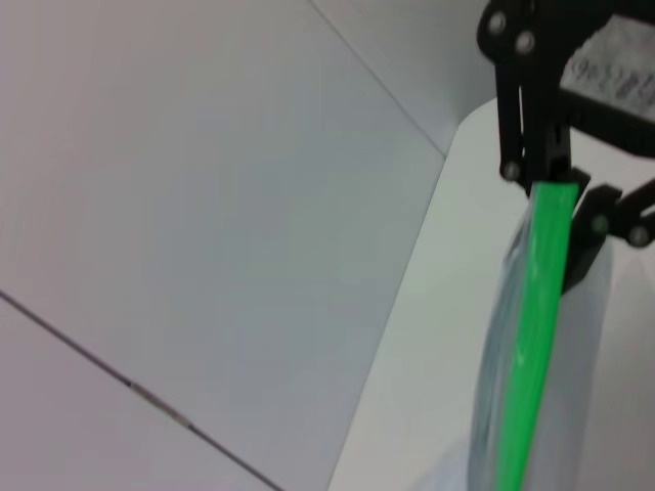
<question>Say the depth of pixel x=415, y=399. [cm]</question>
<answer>44.0 cm.</answer>
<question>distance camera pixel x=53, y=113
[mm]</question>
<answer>366 mm.</answer>
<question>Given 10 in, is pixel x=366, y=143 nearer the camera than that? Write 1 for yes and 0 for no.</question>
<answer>0</answer>
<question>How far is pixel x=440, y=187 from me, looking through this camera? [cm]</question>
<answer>61.1 cm.</answer>
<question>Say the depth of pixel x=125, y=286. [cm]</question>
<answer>37.6 cm.</answer>
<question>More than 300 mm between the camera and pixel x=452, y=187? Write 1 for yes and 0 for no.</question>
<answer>1</answer>
